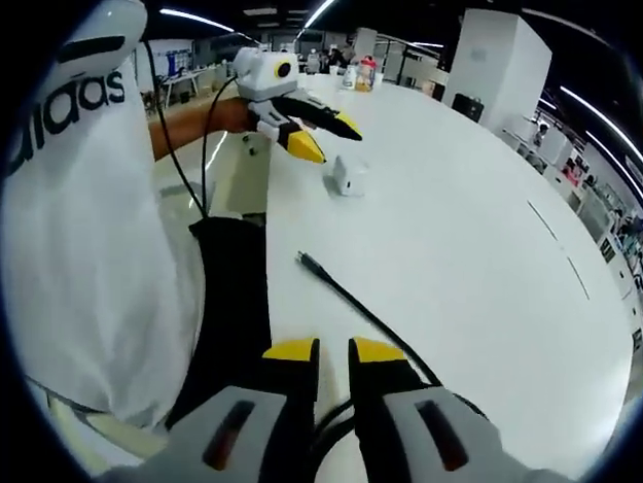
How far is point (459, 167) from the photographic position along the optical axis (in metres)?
0.38

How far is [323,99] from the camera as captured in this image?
2.057 feet

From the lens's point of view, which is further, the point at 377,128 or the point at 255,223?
the point at 377,128

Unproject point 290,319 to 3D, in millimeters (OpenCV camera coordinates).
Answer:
(-24, 59, 156)

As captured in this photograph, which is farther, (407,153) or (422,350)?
(407,153)

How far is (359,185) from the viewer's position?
249 mm

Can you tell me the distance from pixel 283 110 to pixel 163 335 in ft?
1.12

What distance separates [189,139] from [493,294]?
479mm

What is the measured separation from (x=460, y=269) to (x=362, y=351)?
171 mm

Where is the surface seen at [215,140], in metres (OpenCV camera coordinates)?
(-1.252, -1.175, 2.122)

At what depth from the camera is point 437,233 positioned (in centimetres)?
23.4

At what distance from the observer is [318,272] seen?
0.591ft

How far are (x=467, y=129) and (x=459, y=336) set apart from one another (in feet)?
3.28

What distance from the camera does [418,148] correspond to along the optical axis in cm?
40.4

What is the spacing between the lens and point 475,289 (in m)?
0.18

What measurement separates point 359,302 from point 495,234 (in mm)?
249

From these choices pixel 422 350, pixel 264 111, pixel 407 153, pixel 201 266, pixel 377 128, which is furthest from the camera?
pixel 377 128

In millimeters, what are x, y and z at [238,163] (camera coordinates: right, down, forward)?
(-763, -709, 1780)

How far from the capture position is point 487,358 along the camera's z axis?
0.435ft

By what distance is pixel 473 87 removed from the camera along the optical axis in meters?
1.89

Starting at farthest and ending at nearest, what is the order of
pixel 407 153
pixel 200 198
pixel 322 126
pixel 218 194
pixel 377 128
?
pixel 218 194
pixel 377 128
pixel 200 198
pixel 407 153
pixel 322 126

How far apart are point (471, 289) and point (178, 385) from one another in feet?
1.18

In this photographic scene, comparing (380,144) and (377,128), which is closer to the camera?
(380,144)
